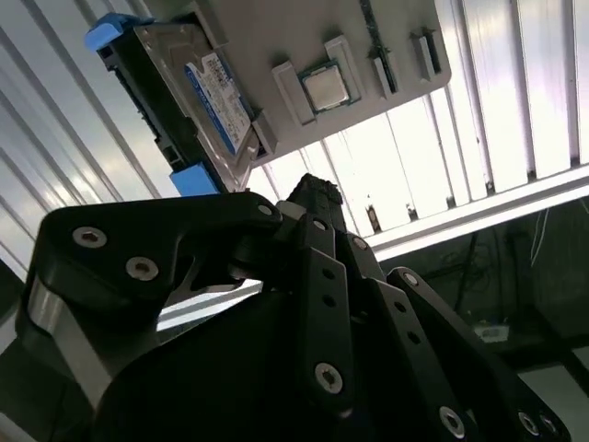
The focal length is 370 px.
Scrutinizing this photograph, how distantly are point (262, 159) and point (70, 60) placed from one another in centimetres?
18.8

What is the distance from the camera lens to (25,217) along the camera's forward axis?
396 mm

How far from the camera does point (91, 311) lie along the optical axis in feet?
0.230

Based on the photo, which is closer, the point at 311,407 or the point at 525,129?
the point at 311,407

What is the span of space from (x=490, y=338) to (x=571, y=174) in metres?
1.499

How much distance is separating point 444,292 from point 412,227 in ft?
3.971

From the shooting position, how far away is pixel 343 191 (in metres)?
0.371

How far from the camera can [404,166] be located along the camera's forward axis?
35.6 cm

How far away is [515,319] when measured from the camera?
1552mm

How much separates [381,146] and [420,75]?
0.070 meters

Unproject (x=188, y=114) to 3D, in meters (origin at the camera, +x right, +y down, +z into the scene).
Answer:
(-0.053, -0.053, 0.185)

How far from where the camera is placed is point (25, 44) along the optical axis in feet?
1.018

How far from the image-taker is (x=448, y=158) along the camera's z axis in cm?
35.2

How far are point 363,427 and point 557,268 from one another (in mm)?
1706

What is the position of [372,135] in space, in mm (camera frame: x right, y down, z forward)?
(74, -77, 342)

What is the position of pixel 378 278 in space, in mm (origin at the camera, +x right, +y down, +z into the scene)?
(28, 19, 117)

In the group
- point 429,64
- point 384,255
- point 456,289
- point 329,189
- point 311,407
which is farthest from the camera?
point 456,289

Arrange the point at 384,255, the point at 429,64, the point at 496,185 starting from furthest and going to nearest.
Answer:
1. the point at 384,255
2. the point at 496,185
3. the point at 429,64

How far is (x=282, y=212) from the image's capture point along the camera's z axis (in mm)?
130

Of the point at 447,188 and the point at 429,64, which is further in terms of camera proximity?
the point at 447,188

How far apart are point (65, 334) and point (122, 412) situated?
0.028 metres

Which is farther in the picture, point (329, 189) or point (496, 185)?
point (496, 185)

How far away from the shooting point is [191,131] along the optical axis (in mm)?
186
